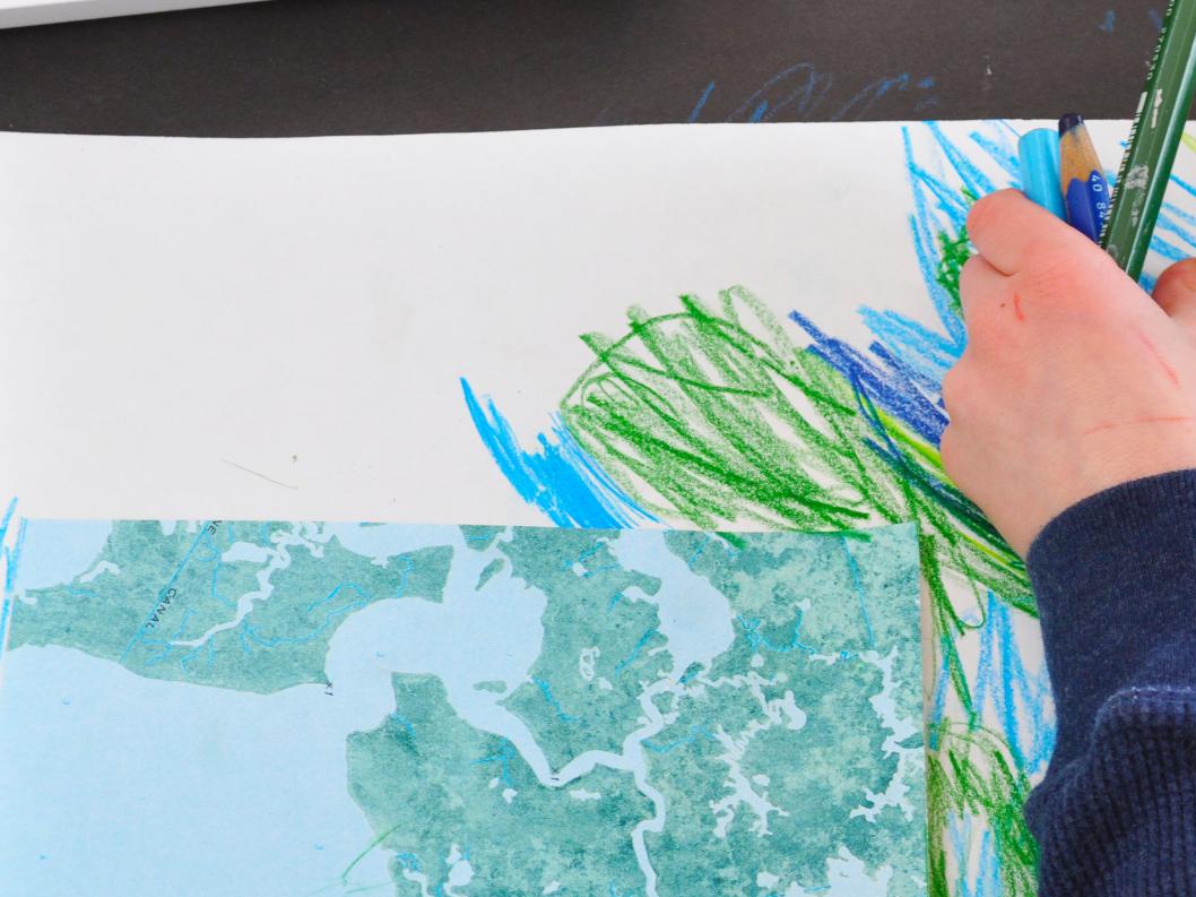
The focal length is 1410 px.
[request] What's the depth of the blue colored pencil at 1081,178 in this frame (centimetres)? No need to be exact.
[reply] Approximately 33 cm.
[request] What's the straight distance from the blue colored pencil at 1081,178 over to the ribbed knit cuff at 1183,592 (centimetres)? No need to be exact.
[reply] Approximately 10 cm.
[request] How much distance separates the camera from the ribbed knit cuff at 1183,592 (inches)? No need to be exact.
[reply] Approximately 11 in.
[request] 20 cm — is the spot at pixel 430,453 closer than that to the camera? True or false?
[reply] False.
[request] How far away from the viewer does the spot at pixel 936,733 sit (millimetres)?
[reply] Approximately 318 mm.
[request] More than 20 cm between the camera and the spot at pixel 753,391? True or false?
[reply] True.
